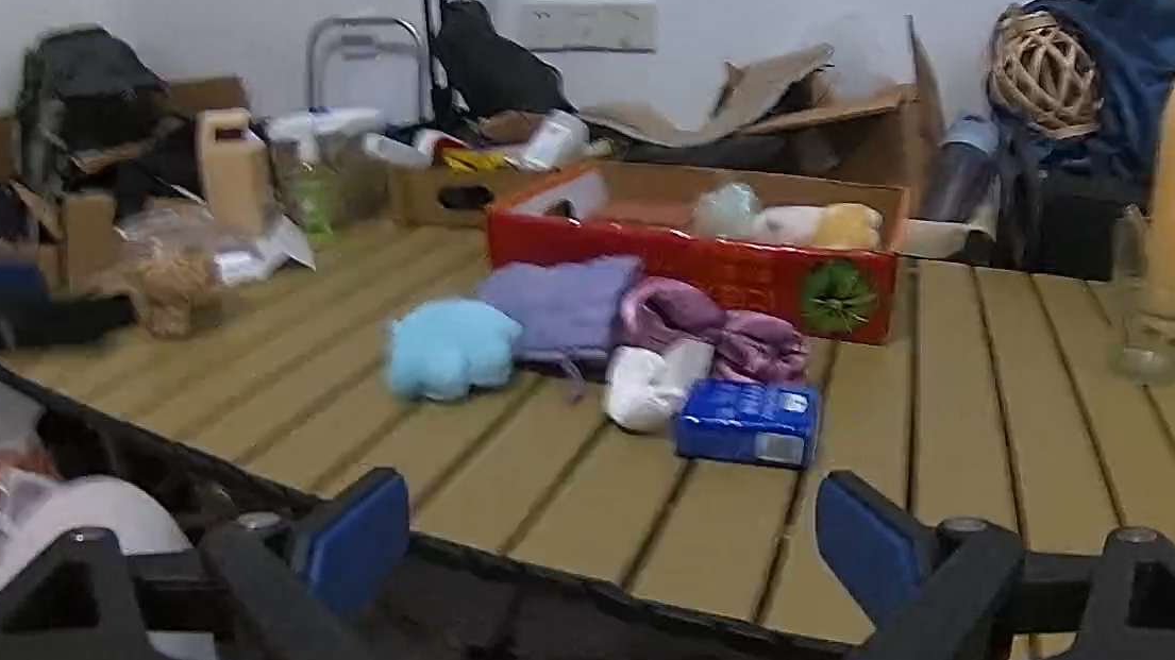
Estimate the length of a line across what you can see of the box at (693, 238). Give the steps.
Actual size ≈ 31.5 cm
Endpoints: (491, 209), (897, 268)
Size in the image = √((897 − 491)² + (268 − 209)²) = 410 px
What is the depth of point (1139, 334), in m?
0.472
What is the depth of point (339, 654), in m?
0.066
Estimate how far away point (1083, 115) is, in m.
0.971
